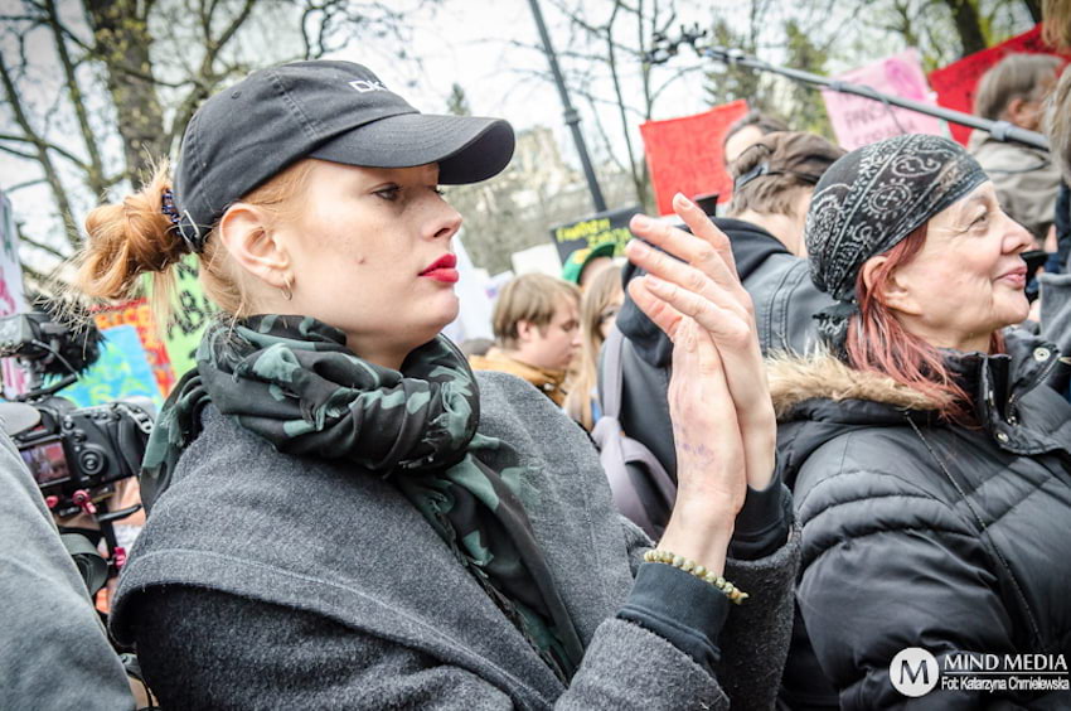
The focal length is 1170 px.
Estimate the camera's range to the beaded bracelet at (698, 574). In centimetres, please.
Depth: 82.9 centimetres.
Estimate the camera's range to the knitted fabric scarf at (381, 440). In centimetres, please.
Depth: 83.3 centimetres.
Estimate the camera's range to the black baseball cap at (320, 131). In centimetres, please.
Depth: 87.4 centimetres.
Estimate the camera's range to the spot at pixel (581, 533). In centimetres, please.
Depth: 96.3 centimetres.
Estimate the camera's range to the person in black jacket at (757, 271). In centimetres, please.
Depth: 151.0 centimetres.
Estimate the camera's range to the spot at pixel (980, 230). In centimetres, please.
Depth: 118.9 centimetres.
